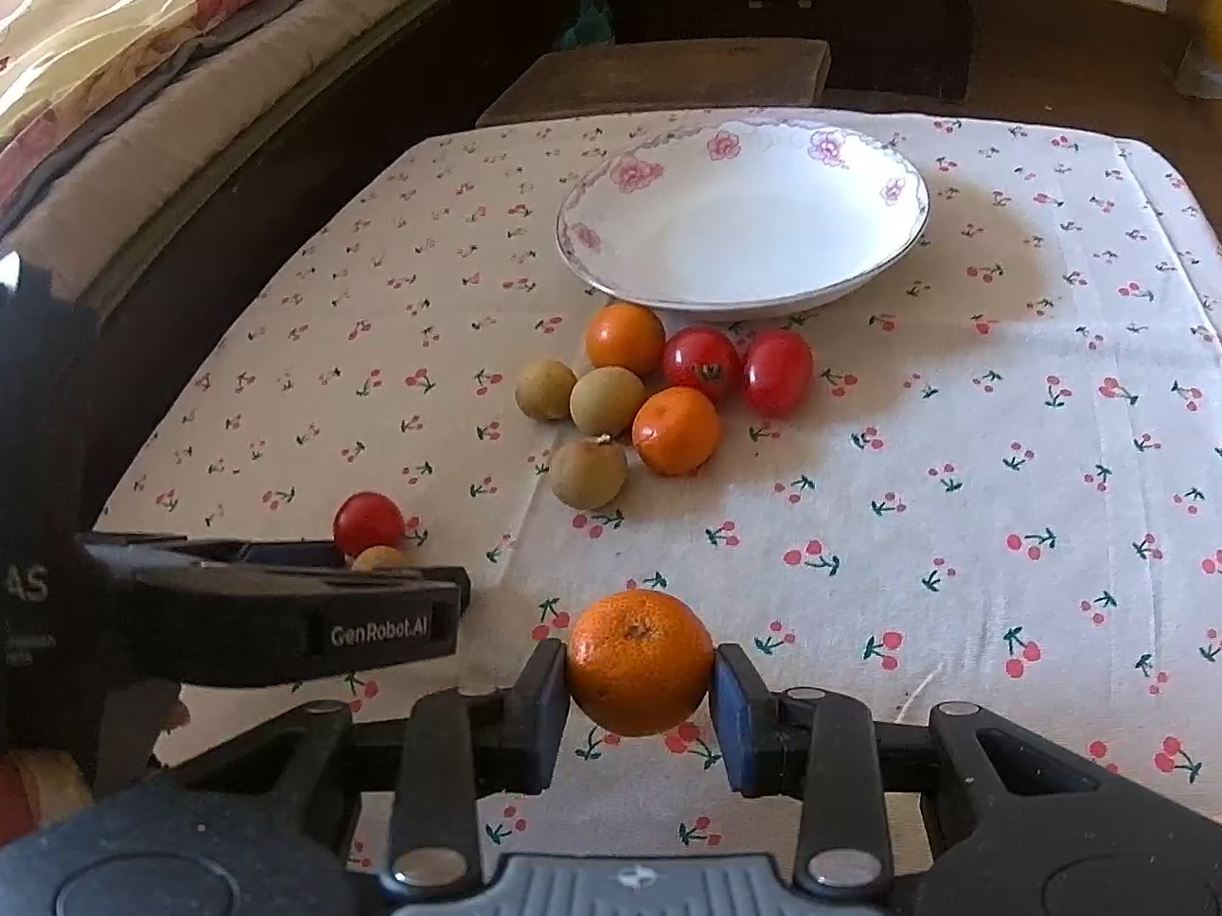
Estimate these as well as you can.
Q1. Which has the lower depth value, the small orange at (637, 650) or the tomato at (700, 360)? Use a full sentence.
A1. Comparing how far the small orange at (637, 650) and the tomato at (700, 360) are from the camera, the nearer is the small orange.

Q2. The tomato at (700, 360) less wide than 7 cm?
A2. Yes

Q3. Say how far the white flowered plate at (732, 219) is from the small orange at (637, 650). In centimetres, please. Use a full sentence.
A3. The distance from the white flowered plate at (732, 219) to the small orange at (637, 650) is 28.7 cm.

